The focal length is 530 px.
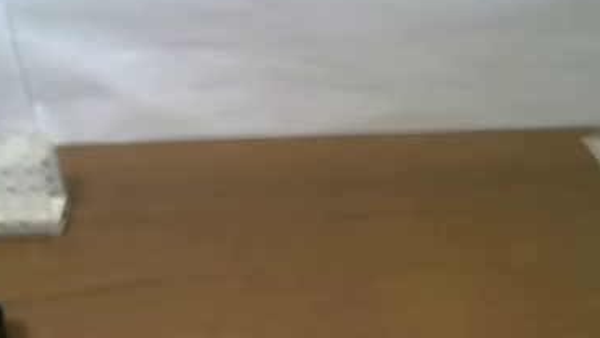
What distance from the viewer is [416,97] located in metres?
0.709

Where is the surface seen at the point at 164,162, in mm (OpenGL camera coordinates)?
(-165, 7, -637)

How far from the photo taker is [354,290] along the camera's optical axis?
472 mm

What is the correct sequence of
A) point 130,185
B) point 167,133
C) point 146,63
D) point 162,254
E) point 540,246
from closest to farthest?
point 162,254
point 540,246
point 130,185
point 146,63
point 167,133

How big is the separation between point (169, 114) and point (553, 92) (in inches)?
19.78

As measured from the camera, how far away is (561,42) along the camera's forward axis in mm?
694

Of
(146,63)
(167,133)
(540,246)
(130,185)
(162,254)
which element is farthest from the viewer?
(167,133)

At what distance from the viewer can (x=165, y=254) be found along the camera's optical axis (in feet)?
1.632

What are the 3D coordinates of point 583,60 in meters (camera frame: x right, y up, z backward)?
(0.356, 0.135, -0.710)

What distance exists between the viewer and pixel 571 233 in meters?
0.560

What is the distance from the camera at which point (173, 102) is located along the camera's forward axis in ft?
2.187

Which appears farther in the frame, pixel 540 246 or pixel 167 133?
pixel 167 133

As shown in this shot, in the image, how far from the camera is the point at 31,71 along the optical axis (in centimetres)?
62.0

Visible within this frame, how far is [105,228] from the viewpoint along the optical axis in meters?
0.526

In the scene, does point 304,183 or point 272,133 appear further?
point 272,133

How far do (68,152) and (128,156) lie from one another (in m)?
0.077

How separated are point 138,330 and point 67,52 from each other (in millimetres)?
362

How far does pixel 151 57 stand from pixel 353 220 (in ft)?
1.007

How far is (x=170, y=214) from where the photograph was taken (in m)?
0.553

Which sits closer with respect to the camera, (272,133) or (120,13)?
(120,13)

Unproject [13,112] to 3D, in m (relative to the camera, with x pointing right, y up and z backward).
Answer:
(-0.355, 0.070, -0.641)

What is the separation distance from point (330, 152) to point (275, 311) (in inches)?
10.91

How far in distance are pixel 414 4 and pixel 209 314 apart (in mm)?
429
